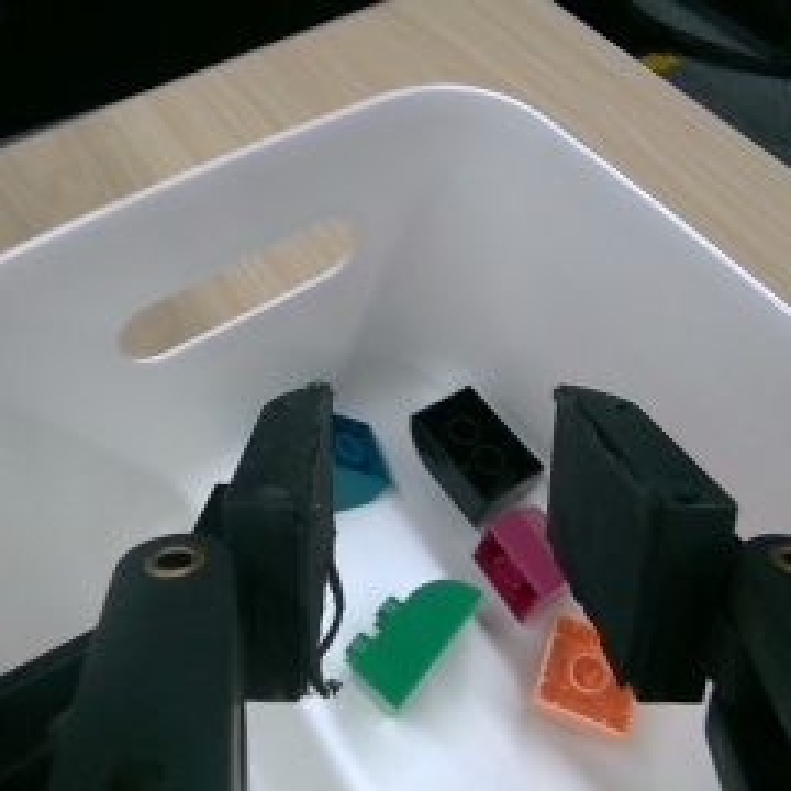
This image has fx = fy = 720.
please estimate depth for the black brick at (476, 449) 28.3 cm.
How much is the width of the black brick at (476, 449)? 4.6 cm.
